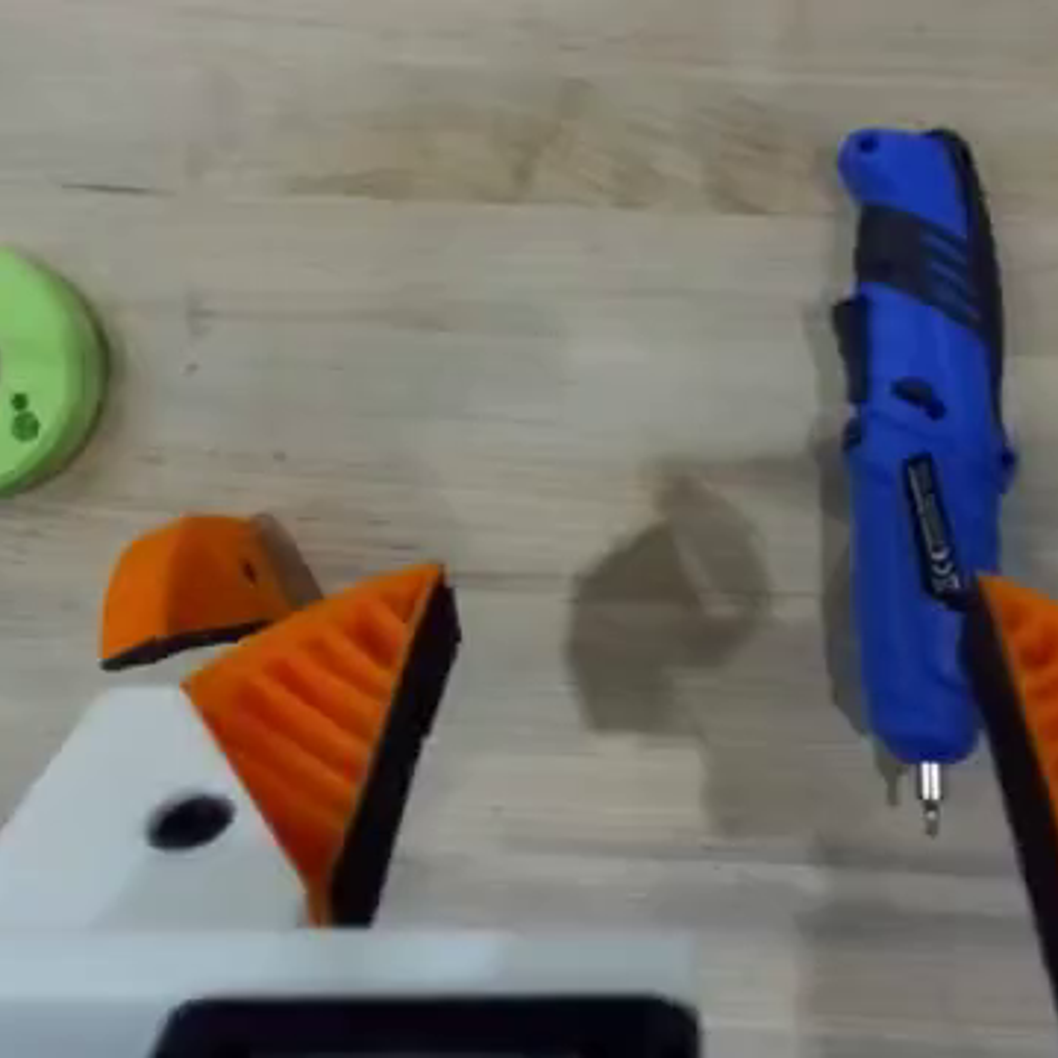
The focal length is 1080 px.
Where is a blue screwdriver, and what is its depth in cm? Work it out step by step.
Position in the image: (915, 442)
Edges: (910, 131), (944, 767)
Span in the image = sqrt((944 - 910)^2 + (767 - 131)^2) = 637 px
Actual span: about 20.2 cm
Distance from the camera = focal length * actual span / span in the image = 1080 * 20.2 / 637 = 34.2 cm
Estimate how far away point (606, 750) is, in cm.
37.9
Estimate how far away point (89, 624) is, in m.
0.385
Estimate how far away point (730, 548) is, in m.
0.378
